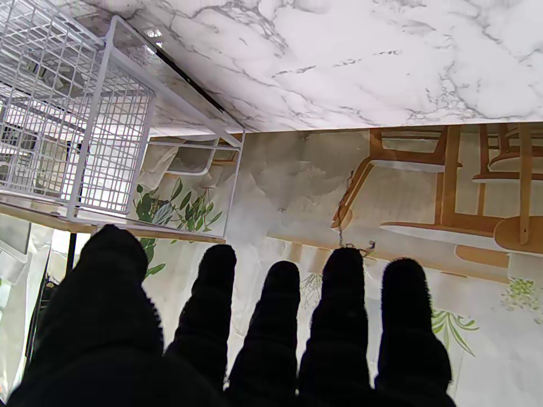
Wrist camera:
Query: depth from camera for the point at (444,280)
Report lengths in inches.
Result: Its depth is about 18.4 inches.
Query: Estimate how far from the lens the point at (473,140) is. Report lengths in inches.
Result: 21.1 inches from the camera.
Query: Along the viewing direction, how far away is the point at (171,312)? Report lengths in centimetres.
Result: Looks like 74.0 centimetres.
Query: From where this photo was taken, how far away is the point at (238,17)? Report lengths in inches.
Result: Roughly 9.3 inches.
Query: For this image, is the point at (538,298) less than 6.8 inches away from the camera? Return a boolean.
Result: false
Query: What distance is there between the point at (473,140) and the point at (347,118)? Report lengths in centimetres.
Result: Close to 29.0 centimetres.
